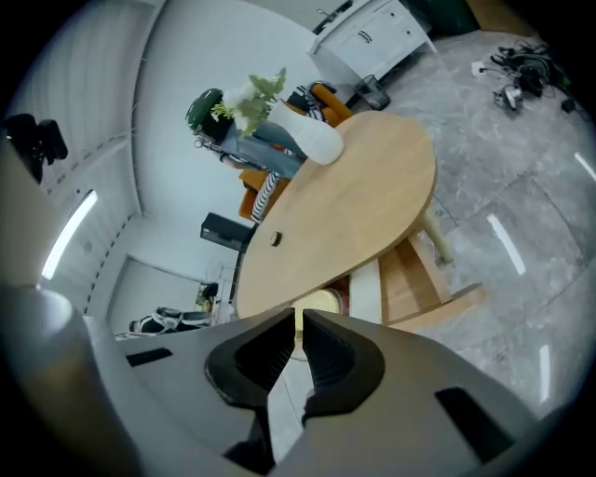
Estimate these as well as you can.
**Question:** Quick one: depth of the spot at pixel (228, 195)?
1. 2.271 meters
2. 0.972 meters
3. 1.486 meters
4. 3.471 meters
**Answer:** 1

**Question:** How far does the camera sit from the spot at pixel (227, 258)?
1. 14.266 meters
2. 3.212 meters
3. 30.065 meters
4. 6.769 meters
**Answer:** 2

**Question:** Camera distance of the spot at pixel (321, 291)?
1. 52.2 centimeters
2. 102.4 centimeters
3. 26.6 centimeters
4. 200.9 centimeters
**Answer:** 3

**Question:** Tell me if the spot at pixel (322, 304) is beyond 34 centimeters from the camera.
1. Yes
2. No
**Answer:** 2

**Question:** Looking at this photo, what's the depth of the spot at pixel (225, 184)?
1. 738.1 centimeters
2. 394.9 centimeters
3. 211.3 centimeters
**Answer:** 3

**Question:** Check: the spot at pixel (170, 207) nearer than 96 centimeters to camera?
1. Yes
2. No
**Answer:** 2

